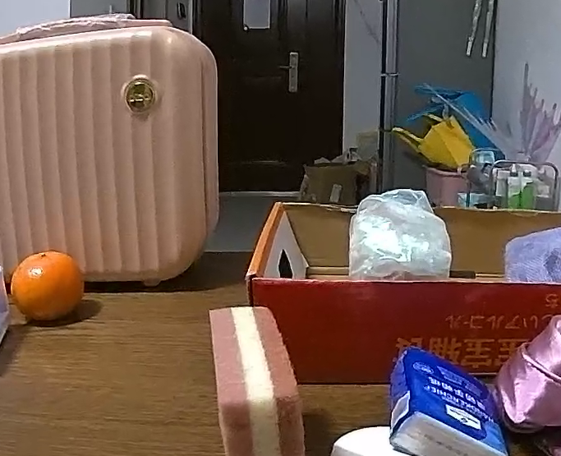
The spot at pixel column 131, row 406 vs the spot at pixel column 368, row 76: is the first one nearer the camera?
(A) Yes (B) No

A

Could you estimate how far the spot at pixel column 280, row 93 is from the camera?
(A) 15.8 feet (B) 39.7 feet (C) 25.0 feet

A

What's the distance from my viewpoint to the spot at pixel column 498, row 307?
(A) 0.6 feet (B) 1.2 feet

B

